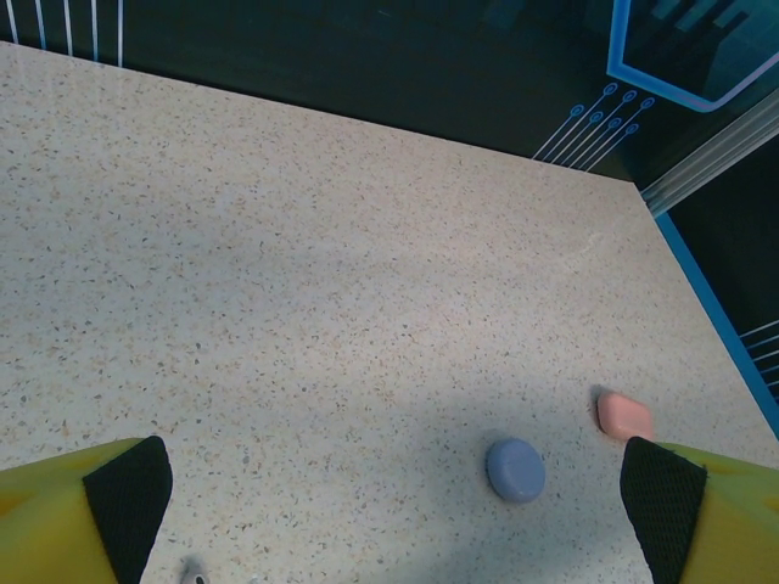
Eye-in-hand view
- The pink case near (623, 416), left of the hand or right of it?
= right
- How far should I advance the hand so its fingertips are level with the pink case (millimeters)? Digits only.
= 284
